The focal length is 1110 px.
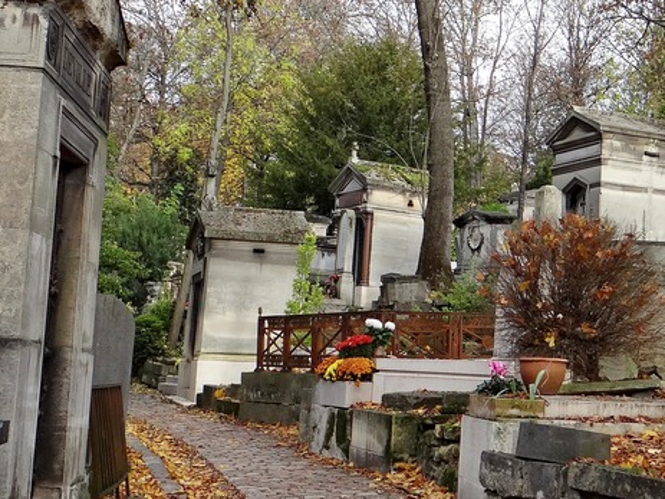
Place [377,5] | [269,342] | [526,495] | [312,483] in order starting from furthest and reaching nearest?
[377,5]
[269,342]
[312,483]
[526,495]

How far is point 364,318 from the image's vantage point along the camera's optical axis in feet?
52.5

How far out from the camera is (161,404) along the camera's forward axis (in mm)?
23154

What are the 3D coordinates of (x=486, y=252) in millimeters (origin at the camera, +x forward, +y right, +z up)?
(24890, 3466, -66)

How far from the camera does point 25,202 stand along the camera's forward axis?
5.51 meters

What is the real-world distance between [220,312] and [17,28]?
17906 millimetres

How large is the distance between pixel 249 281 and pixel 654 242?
9.57m

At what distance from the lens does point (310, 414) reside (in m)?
15.6

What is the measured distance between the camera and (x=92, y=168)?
7015mm

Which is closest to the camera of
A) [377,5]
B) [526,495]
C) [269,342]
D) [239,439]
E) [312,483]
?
[526,495]

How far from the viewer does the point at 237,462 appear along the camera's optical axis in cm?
1349

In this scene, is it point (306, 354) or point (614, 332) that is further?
point (306, 354)

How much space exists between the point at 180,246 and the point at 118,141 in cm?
973

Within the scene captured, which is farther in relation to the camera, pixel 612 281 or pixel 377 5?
pixel 377 5

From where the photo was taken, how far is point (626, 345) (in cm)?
1251

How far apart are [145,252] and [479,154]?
11.3 meters

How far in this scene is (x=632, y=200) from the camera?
19940 millimetres

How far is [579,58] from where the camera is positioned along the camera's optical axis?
1470 inches

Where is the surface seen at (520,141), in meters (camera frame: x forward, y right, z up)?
(39.85, 6.83, 3.91)

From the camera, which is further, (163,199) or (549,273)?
(163,199)

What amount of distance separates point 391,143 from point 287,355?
783 inches

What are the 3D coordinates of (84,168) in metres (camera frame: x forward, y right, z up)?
(6.89, -1.44, 0.48)

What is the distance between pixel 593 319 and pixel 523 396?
282 centimetres
